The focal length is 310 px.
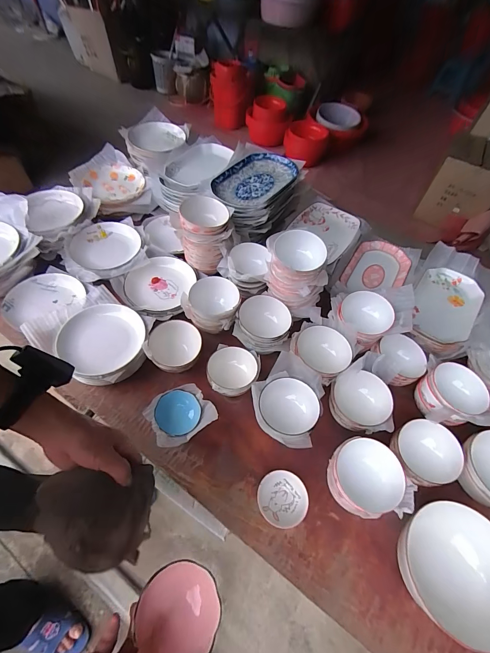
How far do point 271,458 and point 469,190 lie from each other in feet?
6.342

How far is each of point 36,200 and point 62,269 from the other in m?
0.274

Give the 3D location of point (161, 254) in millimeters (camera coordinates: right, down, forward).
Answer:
(-254, -219, 939)

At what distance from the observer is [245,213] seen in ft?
2.969

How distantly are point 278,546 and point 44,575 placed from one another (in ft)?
2.618

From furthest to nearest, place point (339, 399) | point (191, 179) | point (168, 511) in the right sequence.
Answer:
point (191, 179), point (168, 511), point (339, 399)

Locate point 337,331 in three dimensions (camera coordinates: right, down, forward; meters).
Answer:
(0.223, 0.013, 0.743)

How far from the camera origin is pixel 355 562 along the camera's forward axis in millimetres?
587

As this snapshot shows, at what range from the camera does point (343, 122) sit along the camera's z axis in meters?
2.416

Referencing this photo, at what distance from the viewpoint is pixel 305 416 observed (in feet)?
2.194

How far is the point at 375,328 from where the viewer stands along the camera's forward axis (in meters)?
0.719

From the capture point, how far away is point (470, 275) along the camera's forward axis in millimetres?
929

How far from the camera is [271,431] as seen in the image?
0.627 m

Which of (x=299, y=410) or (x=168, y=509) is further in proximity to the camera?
(x=168, y=509)

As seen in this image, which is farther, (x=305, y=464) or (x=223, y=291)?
(x=223, y=291)

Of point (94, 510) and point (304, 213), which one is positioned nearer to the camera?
point (94, 510)

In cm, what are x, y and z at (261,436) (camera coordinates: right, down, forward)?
(3.8, 25.4, 71.5)

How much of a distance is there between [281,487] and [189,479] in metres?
0.192

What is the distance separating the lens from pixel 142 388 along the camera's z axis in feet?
2.465

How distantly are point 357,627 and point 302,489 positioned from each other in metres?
0.223

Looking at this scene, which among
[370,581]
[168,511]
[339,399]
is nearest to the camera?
[370,581]

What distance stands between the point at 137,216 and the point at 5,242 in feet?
1.298

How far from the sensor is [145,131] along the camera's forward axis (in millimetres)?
1201
